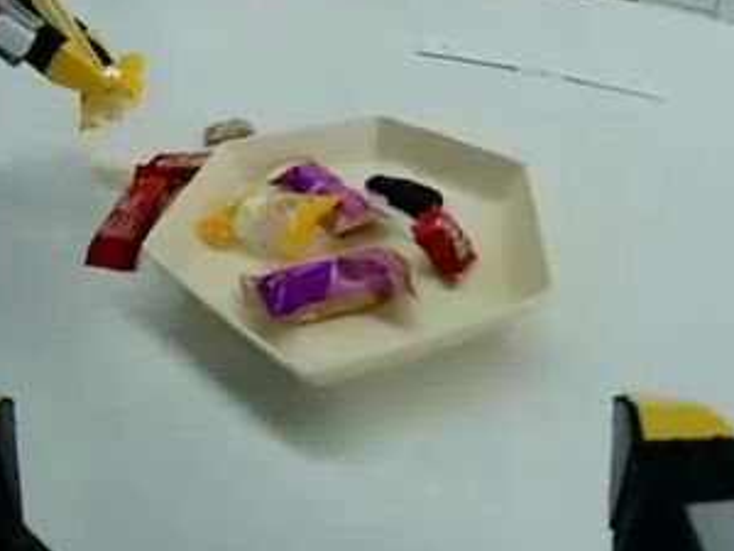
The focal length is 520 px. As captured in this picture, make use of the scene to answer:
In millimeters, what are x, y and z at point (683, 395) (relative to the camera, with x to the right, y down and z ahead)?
(151, 64, 209)

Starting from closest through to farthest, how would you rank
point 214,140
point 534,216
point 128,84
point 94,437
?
point 94,437 → point 534,216 → point 128,84 → point 214,140

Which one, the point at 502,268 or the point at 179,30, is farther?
the point at 179,30

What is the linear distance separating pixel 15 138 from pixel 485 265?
46.0 centimetres

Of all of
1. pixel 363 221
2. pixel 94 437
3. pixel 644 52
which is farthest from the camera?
pixel 644 52

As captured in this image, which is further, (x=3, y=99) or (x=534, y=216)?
(x=3, y=99)

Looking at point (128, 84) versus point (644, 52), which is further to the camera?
point (644, 52)

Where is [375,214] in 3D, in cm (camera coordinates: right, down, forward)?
(0.5, -3.5, 29.1)

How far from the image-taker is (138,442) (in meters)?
0.20

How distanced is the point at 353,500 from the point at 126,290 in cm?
17.1

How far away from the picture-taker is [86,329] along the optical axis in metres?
0.24

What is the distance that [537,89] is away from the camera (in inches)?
19.18

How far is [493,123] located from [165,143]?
28.2 cm

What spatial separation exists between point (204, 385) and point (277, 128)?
264mm

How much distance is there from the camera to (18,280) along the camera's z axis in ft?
0.88

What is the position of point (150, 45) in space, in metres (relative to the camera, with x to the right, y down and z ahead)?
(-0.311, -0.323, 0.638)

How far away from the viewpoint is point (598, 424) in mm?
204

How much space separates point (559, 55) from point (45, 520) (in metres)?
0.67

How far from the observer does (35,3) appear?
26.9cm

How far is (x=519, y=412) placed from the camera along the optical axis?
0.21 metres

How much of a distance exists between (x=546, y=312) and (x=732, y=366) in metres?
0.11

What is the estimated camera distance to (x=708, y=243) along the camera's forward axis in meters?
0.29

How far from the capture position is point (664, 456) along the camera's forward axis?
0.08 metres
